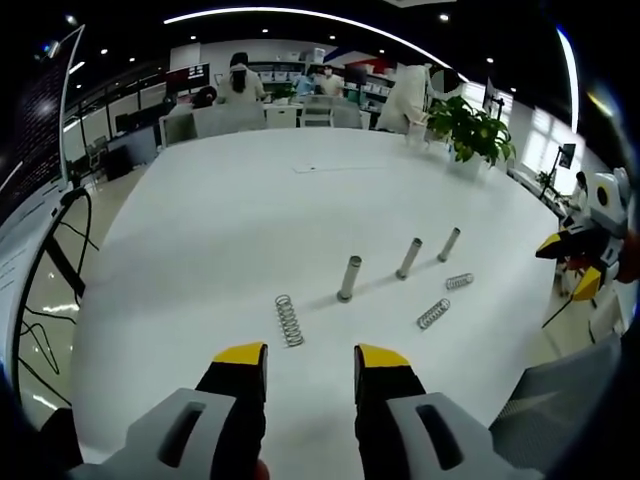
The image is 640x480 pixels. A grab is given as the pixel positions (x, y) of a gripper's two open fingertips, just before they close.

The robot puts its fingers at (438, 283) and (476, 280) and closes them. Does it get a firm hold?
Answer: Yes

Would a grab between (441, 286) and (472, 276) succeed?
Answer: Yes

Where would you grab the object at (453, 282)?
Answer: [[452, 273], [465, 290]]

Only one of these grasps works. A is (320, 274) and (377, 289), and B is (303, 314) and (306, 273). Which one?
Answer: A

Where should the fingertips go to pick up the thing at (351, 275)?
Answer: [[344, 263], [353, 302]]

